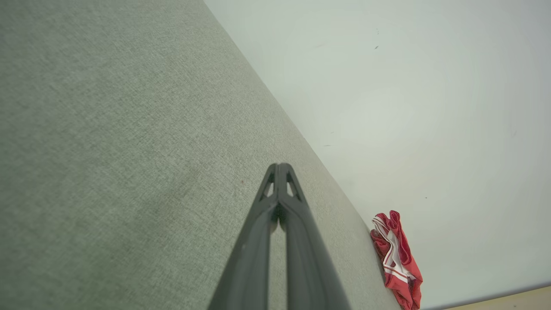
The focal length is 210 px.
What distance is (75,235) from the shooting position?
9.2cm

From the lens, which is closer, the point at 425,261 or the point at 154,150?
the point at 154,150

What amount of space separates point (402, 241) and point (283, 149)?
37.6cm

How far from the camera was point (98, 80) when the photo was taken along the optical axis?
126mm

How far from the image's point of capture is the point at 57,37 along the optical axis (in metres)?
0.117

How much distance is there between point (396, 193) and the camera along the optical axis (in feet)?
2.326

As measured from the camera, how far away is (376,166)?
2.167 feet

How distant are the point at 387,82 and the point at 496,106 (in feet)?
1.068

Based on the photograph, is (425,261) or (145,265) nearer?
(145,265)

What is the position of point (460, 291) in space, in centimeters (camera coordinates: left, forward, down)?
(-84.8, 88.6, 64.4)

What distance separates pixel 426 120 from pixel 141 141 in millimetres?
681

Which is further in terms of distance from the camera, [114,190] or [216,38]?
[216,38]

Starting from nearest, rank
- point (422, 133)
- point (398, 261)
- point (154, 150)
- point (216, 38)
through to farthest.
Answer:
point (154, 150) < point (216, 38) < point (398, 261) < point (422, 133)

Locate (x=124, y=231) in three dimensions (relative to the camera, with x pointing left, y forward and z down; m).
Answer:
(0.077, 0.107, 0.043)

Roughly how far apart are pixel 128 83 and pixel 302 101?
18.61 inches

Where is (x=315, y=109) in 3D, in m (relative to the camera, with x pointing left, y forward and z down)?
(-0.118, 0.579, -0.111)

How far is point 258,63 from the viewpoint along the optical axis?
530 mm

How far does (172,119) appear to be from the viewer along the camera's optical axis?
159mm

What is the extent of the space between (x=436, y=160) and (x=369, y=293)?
1.703ft

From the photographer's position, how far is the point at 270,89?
1.835ft

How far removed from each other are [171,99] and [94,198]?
90 millimetres

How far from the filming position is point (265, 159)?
0.779 ft

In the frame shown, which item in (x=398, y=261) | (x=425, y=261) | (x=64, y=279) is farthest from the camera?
(x=425, y=261)
